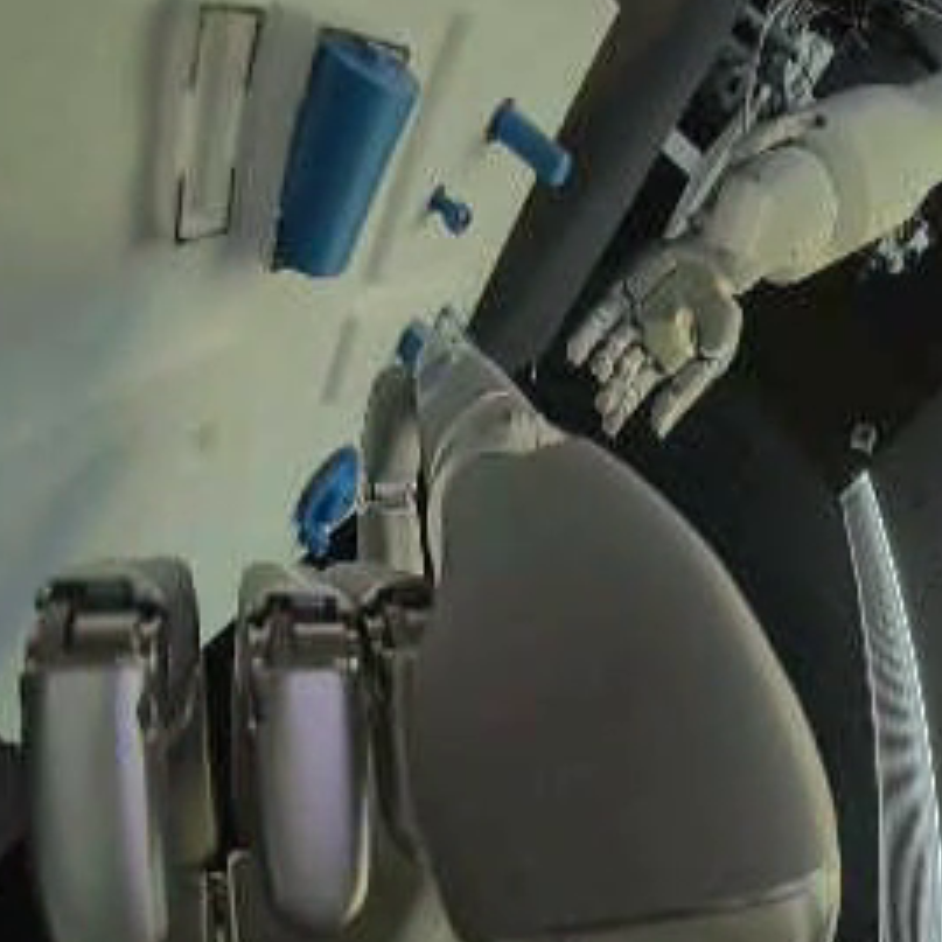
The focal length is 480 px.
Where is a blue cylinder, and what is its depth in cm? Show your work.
Position in the image: (513, 131)
Opposite edges: (494, 115), (567, 180)
Apparent size = √((567 - 494)² + (180 - 115)²) = 98 px
Actual size ≈ 4.6 cm
Depth = focal length × actual size / apparent size = 480 × 4.6 / 98 = 22.5 cm
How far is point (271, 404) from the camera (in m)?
0.22
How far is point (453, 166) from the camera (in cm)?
23.2
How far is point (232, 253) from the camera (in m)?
0.15
